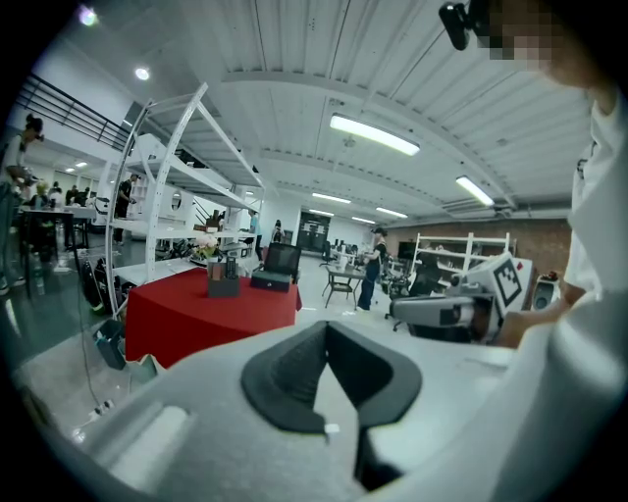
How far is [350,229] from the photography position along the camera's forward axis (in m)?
5.123

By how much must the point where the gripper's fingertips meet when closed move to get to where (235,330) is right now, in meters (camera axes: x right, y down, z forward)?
(-0.316, 0.241, 0.341)

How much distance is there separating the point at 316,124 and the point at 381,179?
1962 millimetres

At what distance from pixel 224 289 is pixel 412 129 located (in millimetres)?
2671

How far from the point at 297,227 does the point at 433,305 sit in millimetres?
4924

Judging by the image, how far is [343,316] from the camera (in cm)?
221.4

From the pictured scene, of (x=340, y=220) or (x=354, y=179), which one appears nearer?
(x=354, y=179)

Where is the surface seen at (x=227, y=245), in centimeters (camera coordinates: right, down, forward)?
(-150.5, -6.0, 215.5)

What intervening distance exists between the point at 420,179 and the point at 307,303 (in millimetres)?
3512

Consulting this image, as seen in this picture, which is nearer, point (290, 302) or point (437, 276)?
point (290, 302)

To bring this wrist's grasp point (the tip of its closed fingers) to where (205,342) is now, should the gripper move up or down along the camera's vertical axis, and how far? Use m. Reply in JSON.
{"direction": "down", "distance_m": 0.304}

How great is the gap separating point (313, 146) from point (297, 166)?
0.994 m

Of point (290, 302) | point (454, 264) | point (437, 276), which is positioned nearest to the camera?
point (290, 302)

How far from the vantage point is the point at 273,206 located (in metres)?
4.907

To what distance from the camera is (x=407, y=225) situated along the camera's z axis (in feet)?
15.914

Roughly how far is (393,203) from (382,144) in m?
2.945

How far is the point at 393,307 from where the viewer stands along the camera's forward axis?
0.164 metres

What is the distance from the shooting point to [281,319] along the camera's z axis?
0.601m

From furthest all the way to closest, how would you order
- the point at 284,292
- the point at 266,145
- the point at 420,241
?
the point at 420,241
the point at 266,145
the point at 284,292

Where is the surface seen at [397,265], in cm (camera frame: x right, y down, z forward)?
(272.2, 56.3, 487.8)

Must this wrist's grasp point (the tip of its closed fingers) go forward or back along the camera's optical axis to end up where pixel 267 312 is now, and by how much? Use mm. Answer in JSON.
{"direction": "forward", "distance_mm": 518}

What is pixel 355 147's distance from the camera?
2313 mm

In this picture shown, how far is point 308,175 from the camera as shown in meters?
3.851

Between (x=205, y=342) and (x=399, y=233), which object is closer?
(x=205, y=342)

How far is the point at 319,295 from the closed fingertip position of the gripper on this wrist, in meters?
2.929

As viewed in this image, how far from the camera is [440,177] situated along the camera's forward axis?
2396mm

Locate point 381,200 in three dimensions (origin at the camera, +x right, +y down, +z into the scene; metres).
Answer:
(2.021, -1.638, 4.628)
